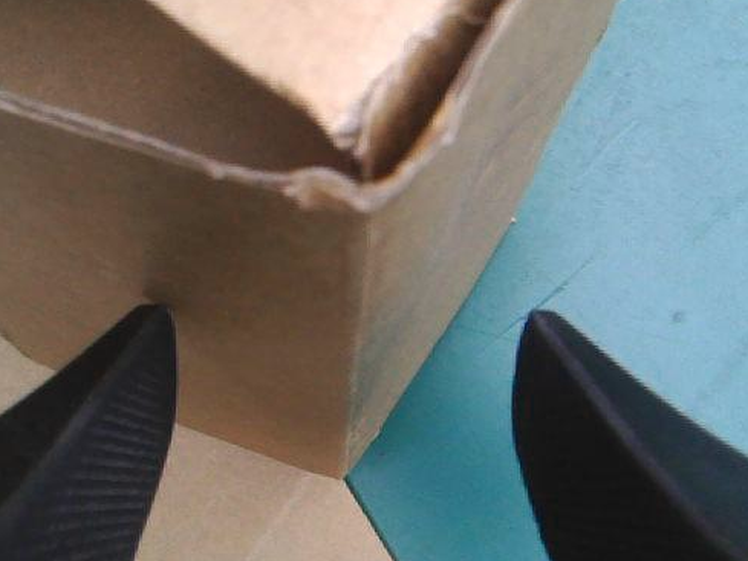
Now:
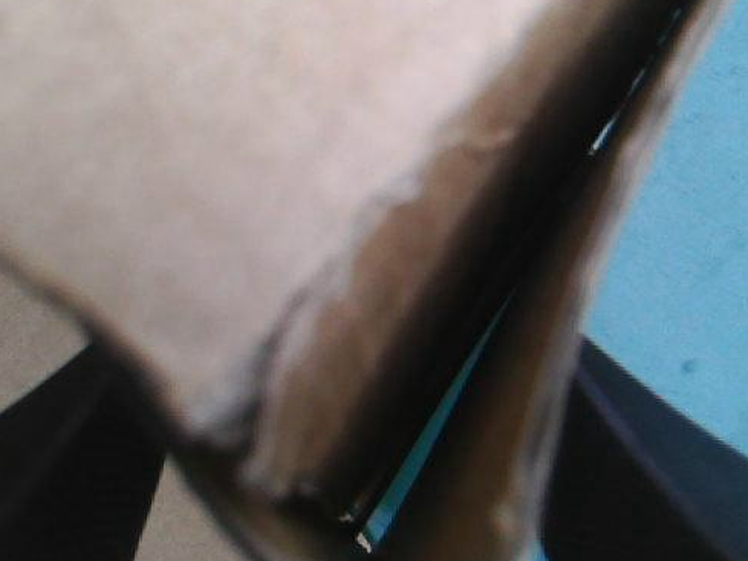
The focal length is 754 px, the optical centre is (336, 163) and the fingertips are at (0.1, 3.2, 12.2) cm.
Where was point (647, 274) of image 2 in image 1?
[643, 237]
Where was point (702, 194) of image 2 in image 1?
[691, 170]
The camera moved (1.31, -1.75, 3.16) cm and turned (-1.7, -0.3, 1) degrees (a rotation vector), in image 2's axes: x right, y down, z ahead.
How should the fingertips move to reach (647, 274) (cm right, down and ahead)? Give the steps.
Match in image 1: (643, 237)
Lens distortion: small
With the camera's turn undone = (643, 237) rotated by (1.7, 0.3, -1) degrees = (648, 209)
Shift in y = 209 − 274 = -65 px
Pixels from centre = 209 − 163 = 46 px
Depth = (focal length × move down − pixels from centre × move ahead) ÷ shift = (754 × (-1.75) − 46 × 3.16) ÷ (-65) = (-1319.5 − 145.36) ÷ (-65) = -1464.86 ÷ (-65) = 22.5 cm
Right of the camera = (x − centre x) × depth ÷ focal length = (647 − 336) × 22.5 ÷ 754 = 9.3 cm
Down from the camera = (y − centre y) × depth ÷ focal length = (274 − 163) × 22.5 ÷ 754 = 3.3 cm
Offset = (right, down, depth) − fingertips = (9.3, 3.3, 22.5) − (0.1, 3.2, 12.2) = (9.2, 0.1, 10.3) cm
If I closed now, would that point be between the fingertips? no
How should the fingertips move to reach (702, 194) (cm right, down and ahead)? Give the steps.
Match in image 1: (691, 170)
Lens distortion: small
With the camera's turn undone = (691, 170) rotated by (1.7, 0.3, -1) degrees = (696, 141)
Shift in y = 141 − 194 = -53 px
Pixels from centre = 141 − 163 = -22 px
Depth = (focal length × move down − pixels from centre × move ahead) ÷ shift = (754 × (-1.75) − (-22) × 3.16) ÷ (-53) = (-1319.5 − (-69.52)) ÷ (-53) = -1249.98 ÷ (-53) = 23.6 cm
Right of the camera = (x − centre x) × depth ÷ focal length = (702 − 336) × 23.6 ÷ 754 = 11.5 cm
Down from the camera = (y − centre y) × depth ÷ focal length = (194 − 163) × 23.6 ÷ 754 = 1.0 cm
Offset = (right, down, depth) − fingertips = (11.5, 1.0, 23.6) − (0.1, 3.2, 12.2) = (11.4, -2.2, 11.4) cm
If I closed now, would that point be between the fingertips? no
